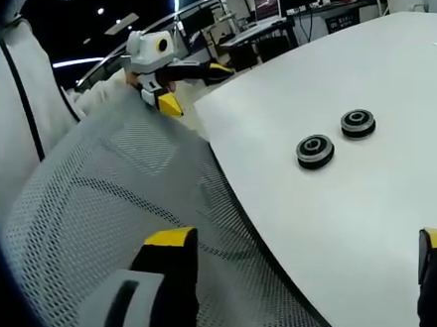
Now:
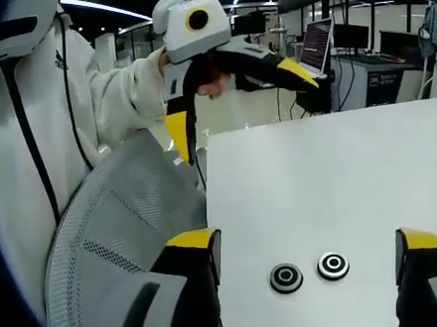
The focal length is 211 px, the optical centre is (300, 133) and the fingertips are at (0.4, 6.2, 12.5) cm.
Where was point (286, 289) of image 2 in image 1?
[316, 160]
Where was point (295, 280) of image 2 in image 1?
[324, 147]
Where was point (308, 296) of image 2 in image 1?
[344, 159]
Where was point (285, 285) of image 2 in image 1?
[315, 154]
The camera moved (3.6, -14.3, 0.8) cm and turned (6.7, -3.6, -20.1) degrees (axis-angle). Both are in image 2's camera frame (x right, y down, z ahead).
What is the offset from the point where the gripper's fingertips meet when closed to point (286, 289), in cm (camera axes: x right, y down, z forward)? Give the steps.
In image 1: (316, 160)
Lens distortion: too large to triangulate
Estimated depth ~ 21.5 cm
Right of the camera ~ -1.8 cm
Down from the camera ~ 20.0 cm
Offset = (right, down, depth) - fingertips = (-1.8, 20.0, 21.5) - (0.4, 6.2, 12.5) = (-2.2, 13.8, 9.0) cm
Is that point where the fingertips would close? no
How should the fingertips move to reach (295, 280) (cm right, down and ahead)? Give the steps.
In image 1: (324, 147)
Lens distortion: too large to triangulate
Estimated depth ~ 22.6 cm
Right of the camera ~ -0.7 cm
Down from the camera ~ 19.2 cm
Offset = (right, down, depth) - fingertips = (-0.7, 19.2, 22.6) - (0.4, 6.2, 12.5) = (-1.1, 13.0, 10.1) cm
Is that point where the fingertips would close? no
